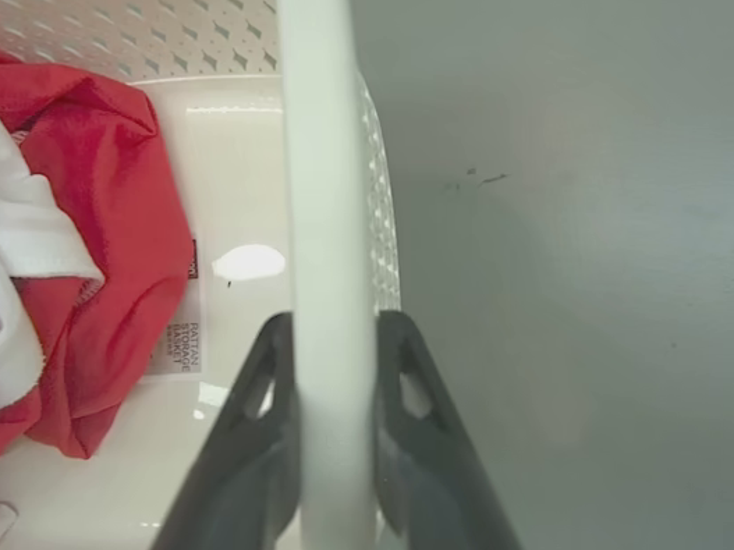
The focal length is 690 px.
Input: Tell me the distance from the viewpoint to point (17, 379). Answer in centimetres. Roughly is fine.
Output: 21cm.
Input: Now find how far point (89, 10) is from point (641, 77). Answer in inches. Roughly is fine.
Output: 9in.
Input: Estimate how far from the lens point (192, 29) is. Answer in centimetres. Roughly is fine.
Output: 23cm.
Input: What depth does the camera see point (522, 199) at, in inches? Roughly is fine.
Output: 13in.
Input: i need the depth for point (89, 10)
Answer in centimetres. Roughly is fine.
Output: 22cm.
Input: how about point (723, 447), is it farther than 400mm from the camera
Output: No.
